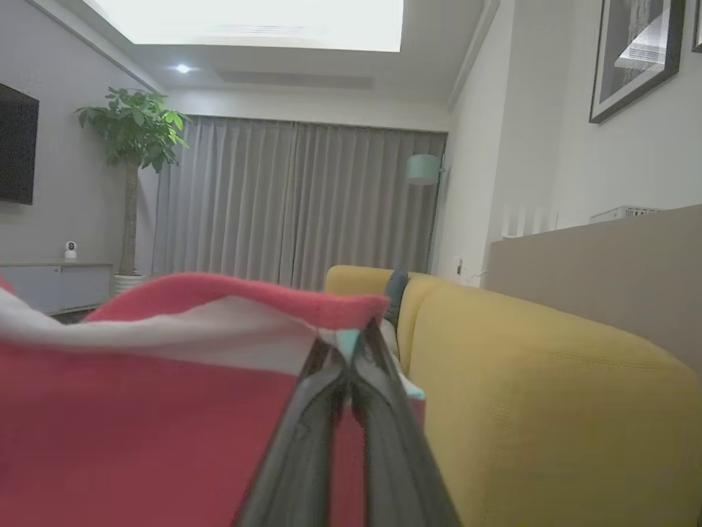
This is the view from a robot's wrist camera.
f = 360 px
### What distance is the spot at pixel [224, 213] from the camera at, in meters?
approximately 3.97m

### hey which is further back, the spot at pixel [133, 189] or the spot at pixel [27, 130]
the spot at pixel [133, 189]

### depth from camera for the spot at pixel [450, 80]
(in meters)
approximately 3.41m

